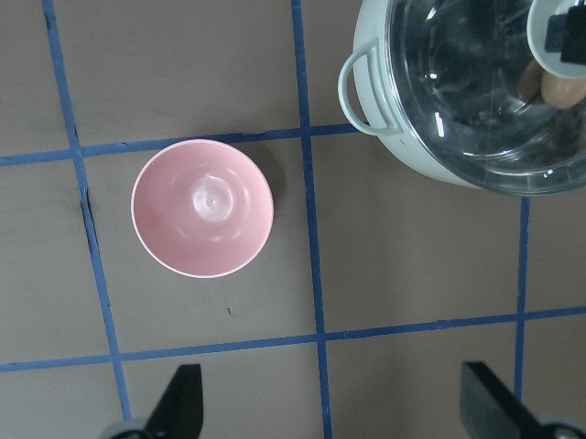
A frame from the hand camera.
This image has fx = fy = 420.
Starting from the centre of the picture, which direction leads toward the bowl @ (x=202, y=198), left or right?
Left.
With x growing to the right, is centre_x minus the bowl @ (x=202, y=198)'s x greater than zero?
Yes.
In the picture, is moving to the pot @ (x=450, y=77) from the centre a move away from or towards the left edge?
Away from.
